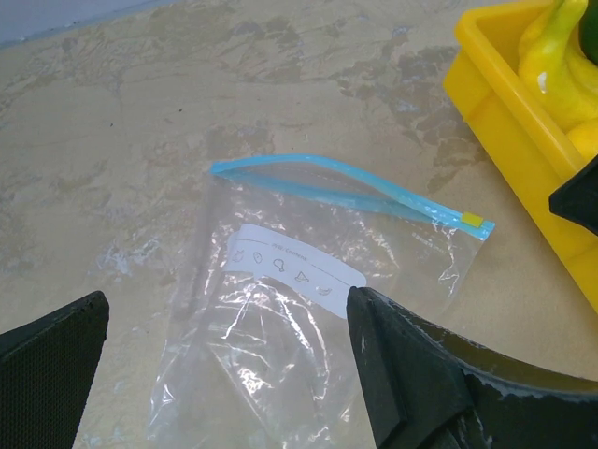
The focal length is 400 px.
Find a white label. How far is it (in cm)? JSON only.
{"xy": [269, 254], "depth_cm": 37.6}
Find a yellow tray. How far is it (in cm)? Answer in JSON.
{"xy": [530, 149], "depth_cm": 29.2}
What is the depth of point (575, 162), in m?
0.25
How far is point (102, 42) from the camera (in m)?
0.52
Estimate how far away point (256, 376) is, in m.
0.34
